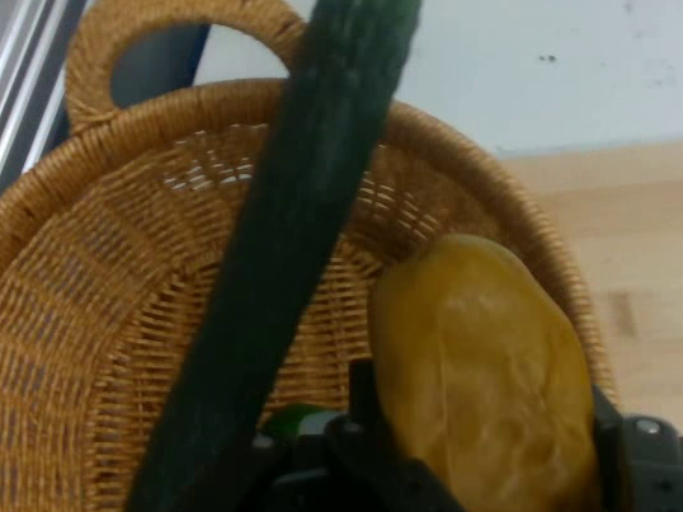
**distance camera the spot at pixel (244, 109)**
~31.8 centimeters

**What's the distance from my viewpoint to the spot at pixel (345, 306)?**
~34.3 centimeters

**Which of these is closer to the viewer: the spot at pixel (597, 19) or the spot at pixel (222, 206)?**
the spot at pixel (222, 206)

**What's the distance to the spot at pixel (348, 261) from the camera position?**
~34.9 centimeters

**Give the depth of the spot at pixel (174, 297) relative to the camera.**
~34.2 centimeters

**How far into the scene is the spot at pixel (676, 111), counting from the camera?**
~37.0 centimeters

